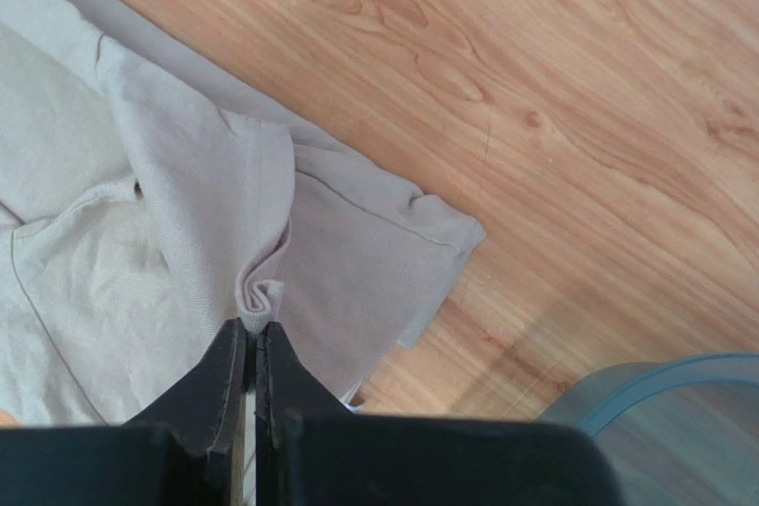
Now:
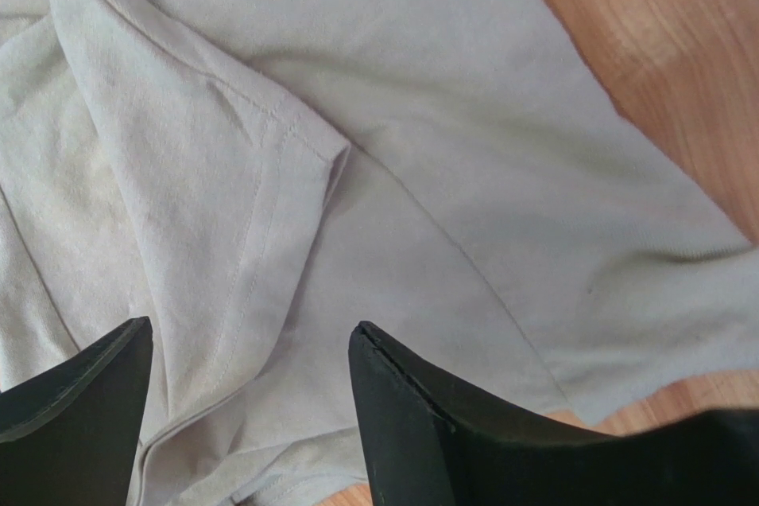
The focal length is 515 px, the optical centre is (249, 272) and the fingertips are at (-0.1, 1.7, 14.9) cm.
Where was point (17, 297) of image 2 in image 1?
[56, 385]
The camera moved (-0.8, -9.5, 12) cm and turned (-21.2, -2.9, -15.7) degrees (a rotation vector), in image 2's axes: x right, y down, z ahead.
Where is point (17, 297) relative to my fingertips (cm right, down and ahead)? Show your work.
In image 1: (56, 385)
Lens distortion: small
Without the rotation = (56, 385) rotated by (21.2, 2.9, 15.7) degrees = (87, 142)
Parallax in y = 142 - 297 = -155 px
Pixels from centre = 142 - 272 = -130 px
Depth = (focal length * move down - pixels from centre * move ahead) / parallax = (515 * (-9.5) - (-130) * 12) / (-155) = (-4892.5 - (-1560)) / (-155) = -3332.5 / (-155) = 21.5 cm
Right of the camera = (x - centre x) * depth / focal length = (17 - 249) * 21.5 / 515 = -9.7 cm
Down from the camera = (y - centre y) * depth / focal length = (297 - 272) * 21.5 / 515 = 1.0 cm
Offset = (right, down, depth) - fingertips = (-9.7, 1.0, 21.5) - (-0.1, 1.7, 14.9) = (-9.6, -0.7, 6.6) cm
Would the fingertips close on that exact spot? no
